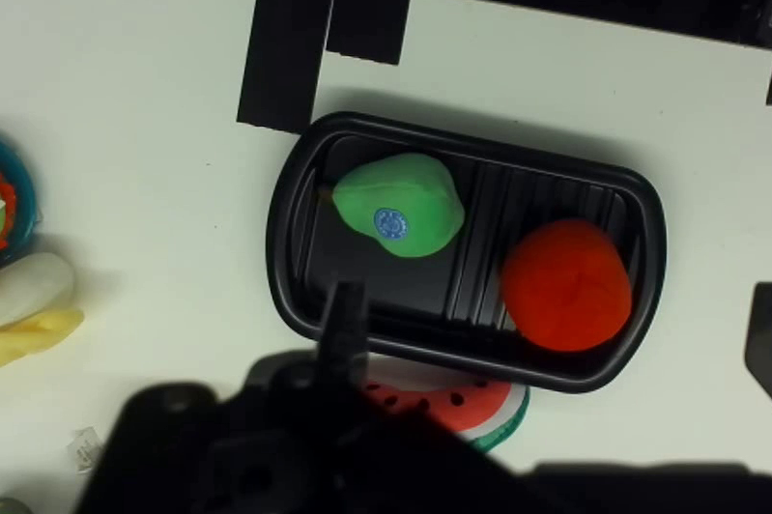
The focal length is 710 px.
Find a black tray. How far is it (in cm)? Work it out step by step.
Position in the image: (439, 321)
Edge pixels: (268, 213), (659, 294)
Size in the image = √((659 − 268)² + (294 − 213)²) = 399 px
Physical size ≈ 25.8 cm
Depth = focal length × physical size / size in the image = 710 × 25.8 / 399 = 45.9 cm
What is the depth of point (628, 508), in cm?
8.8
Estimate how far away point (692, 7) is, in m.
0.51
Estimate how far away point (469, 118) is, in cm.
47.5
